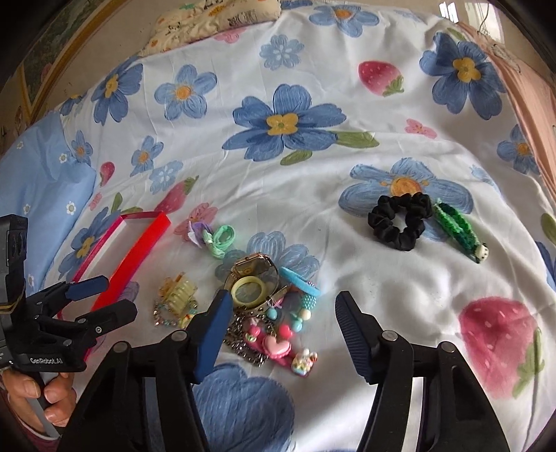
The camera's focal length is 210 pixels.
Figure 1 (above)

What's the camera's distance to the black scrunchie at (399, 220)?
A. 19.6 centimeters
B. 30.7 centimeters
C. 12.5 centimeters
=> A
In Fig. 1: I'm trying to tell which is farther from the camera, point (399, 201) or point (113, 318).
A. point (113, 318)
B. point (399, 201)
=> B
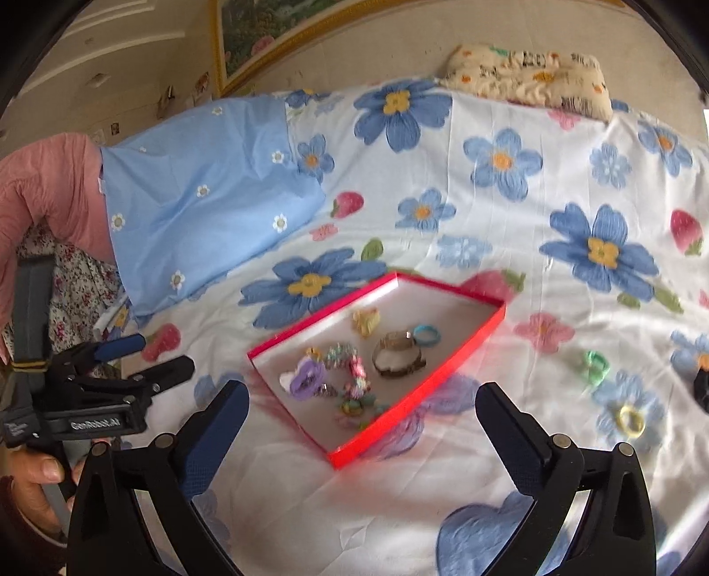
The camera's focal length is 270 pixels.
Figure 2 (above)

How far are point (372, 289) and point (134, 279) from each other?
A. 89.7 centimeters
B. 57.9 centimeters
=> B
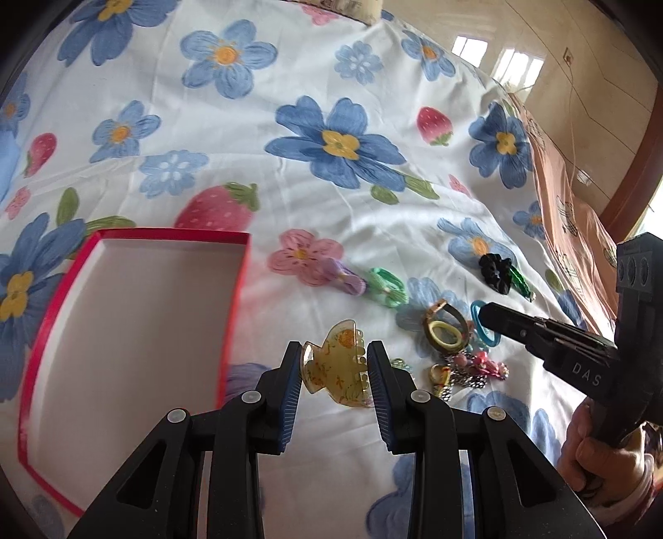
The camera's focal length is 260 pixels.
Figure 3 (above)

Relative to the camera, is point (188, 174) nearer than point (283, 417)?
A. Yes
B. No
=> B
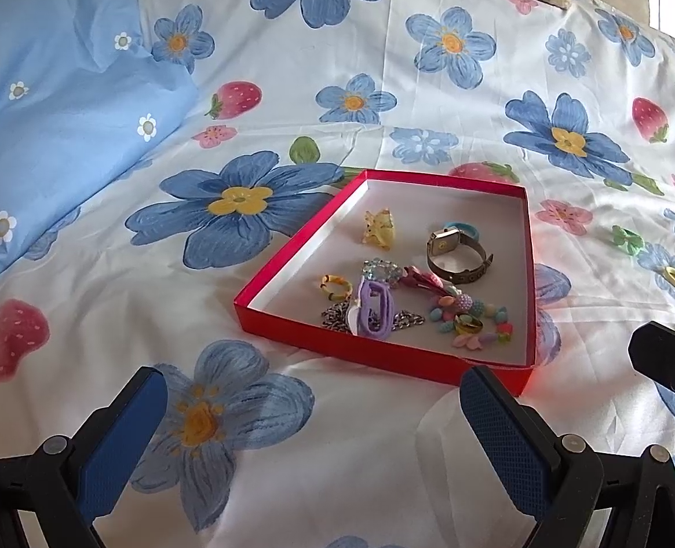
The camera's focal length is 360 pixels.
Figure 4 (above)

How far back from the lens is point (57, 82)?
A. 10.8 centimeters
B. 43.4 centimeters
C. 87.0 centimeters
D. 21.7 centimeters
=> B
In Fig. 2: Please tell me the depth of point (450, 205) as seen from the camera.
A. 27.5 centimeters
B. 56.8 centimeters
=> B
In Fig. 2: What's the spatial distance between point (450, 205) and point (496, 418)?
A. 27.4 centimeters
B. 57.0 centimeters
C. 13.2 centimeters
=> B
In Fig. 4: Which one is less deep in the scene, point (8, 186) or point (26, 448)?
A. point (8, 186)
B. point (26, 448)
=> B
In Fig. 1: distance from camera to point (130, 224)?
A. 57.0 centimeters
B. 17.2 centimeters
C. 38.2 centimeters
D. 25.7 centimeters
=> C
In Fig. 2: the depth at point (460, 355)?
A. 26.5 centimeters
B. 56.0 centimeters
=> A
